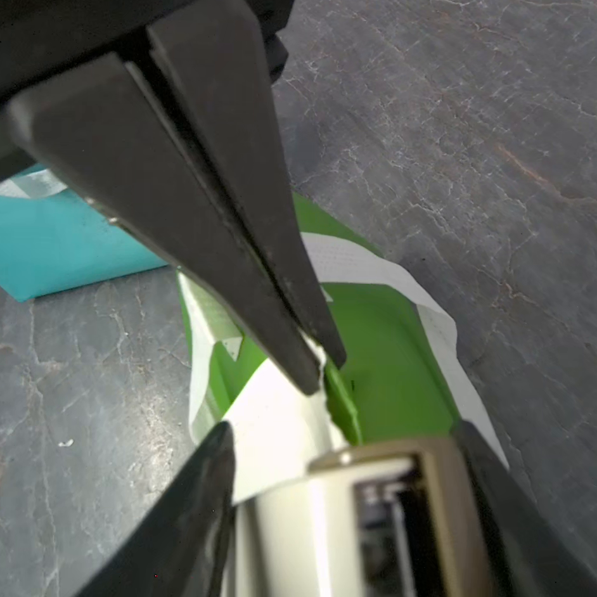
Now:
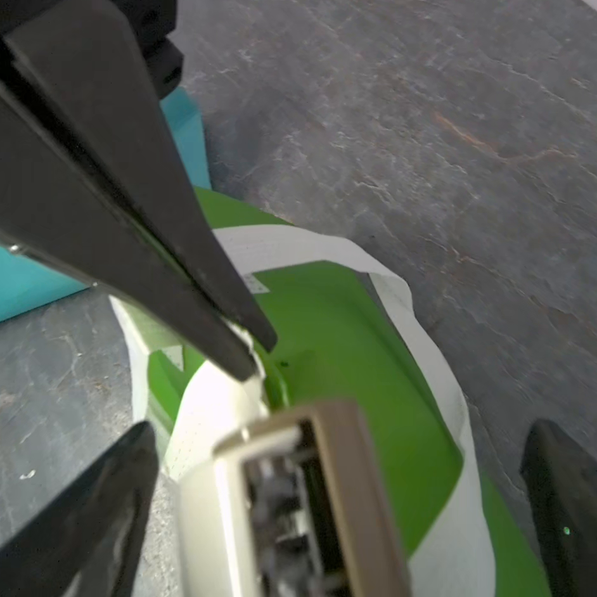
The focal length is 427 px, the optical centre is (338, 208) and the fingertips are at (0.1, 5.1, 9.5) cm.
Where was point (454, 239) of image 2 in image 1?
[508, 273]
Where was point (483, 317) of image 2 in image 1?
[533, 358]
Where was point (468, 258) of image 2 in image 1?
[521, 295]
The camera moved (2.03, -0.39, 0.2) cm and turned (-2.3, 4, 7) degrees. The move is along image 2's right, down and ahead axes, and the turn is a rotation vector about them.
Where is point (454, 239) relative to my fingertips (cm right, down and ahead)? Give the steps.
Match in image 1: (508, 273)
Lens distortion: small
Without the rotation = (508, 273) rotated by (2.3, -4, -7) degrees = (479, 235)
Parallax in x = 479 - 454 = 25 px
Pixels from centre = 479 - 338 = 141 px
Depth = (focal length × move right - pixels from centre × move ahead) / parallax = (427 × 2.03 - 141 × 0.2) / 25 = (866.81 - 28.2) / 25 = 838.61 / 25 = 33.5 cm
Right of the camera = (x - centre x) × depth / focal length = (454 - 338) × 33.5 / 427 = 9.1 cm
Down from the camera = (y - centre y) × depth / focal length = (239 - 208) × 33.5 / 427 = 2.4 cm
From the fingertips = (right, down, depth) - fingertips = (9.1, 2.4, 33.5) - (0.1, 5.1, 9.5) = (9.0, -2.7, 24.0) cm
Between the fingers? no
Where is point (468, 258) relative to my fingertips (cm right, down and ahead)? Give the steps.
Match in image 1: (521, 295)
Lens distortion: small
Without the rotation = (521, 295) rotated by (2.3, -4, -7) degrees = (494, 255)
Parallax in x = 494 - 468 = 26 px
Pixels from centre = 494 - 338 = 156 px
Depth = (focal length × move right - pixels from centre × move ahead) / parallax = (427 × 2.03 - 156 × 0.2) / 26 = (866.81 - 31.2) / 26 = 835.61 / 26 = 32.1 cm
Right of the camera ≈ 9.8 cm
Down from the camera ≈ 3.6 cm
From the fingertips = (right, down, depth) - fingertips = (9.8, 3.6, 32.1) - (0.1, 5.1, 9.5) = (9.7, -1.5, 22.6) cm
Between the fingers? no
